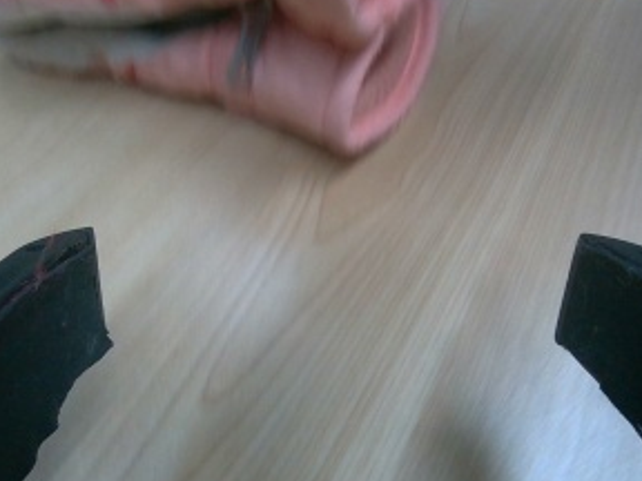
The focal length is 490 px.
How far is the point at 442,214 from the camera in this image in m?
0.158

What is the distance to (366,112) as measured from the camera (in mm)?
172

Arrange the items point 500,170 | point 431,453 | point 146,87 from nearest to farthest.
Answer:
point 431,453 < point 500,170 < point 146,87

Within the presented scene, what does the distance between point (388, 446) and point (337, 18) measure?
4.73 inches

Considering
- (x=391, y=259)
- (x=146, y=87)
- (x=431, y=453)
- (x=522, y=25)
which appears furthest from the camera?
(x=522, y=25)

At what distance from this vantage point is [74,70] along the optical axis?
0.204 m

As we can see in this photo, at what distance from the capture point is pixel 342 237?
0.153 meters

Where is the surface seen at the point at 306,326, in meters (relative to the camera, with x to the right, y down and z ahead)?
(-0.004, 0.024, 0.134)

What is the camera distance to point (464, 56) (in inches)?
8.33

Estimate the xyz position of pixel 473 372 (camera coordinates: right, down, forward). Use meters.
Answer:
(0.038, 0.034, 0.126)

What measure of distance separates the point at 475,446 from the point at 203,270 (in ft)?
0.284

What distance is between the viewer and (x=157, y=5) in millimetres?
163

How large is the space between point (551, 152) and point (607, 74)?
5.7 centimetres

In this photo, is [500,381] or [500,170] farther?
[500,170]

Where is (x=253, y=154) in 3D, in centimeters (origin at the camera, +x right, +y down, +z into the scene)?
(-2.5, -3.1, 17.6)

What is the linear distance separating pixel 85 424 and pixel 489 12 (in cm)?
23.8

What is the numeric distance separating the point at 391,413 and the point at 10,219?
13.8cm

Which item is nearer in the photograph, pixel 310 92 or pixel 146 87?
pixel 310 92

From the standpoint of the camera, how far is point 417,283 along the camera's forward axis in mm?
142

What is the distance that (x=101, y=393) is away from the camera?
0.401 feet

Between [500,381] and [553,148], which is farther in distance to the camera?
[553,148]

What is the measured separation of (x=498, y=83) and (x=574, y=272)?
0.134 metres

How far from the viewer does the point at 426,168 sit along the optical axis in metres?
0.171
